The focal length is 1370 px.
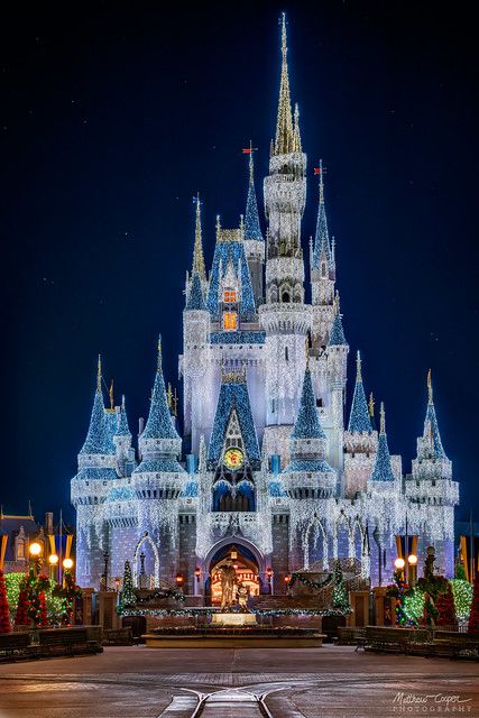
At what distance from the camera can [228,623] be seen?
48.4 meters

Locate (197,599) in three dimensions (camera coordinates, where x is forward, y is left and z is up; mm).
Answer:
(72250, 2182, -12651)

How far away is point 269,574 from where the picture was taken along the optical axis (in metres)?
77.6

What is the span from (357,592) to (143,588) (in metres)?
19.6

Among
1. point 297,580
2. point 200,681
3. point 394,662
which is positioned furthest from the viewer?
point 297,580

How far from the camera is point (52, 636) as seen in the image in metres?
35.2

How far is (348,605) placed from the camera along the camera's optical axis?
5234cm

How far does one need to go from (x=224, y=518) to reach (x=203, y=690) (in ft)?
181

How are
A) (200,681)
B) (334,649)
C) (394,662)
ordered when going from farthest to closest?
(334,649), (394,662), (200,681)

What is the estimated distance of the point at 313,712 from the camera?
1962 centimetres

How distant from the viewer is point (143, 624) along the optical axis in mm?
50719

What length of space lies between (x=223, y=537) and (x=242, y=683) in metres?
53.6

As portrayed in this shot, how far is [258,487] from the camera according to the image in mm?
79125

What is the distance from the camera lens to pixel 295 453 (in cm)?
7869

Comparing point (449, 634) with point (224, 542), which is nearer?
point (449, 634)

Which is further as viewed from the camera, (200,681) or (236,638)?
(236,638)

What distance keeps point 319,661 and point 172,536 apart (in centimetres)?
4595

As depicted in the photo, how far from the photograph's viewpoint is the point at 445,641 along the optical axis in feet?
110

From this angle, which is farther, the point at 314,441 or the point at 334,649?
the point at 314,441

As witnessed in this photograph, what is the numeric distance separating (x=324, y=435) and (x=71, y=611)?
110 feet

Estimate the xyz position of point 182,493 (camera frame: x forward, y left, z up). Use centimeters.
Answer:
(7988, 333, -779)

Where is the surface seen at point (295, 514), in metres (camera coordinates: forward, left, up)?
(78.00, -3.18, -8.82)

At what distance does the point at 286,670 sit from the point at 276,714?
9.62 m
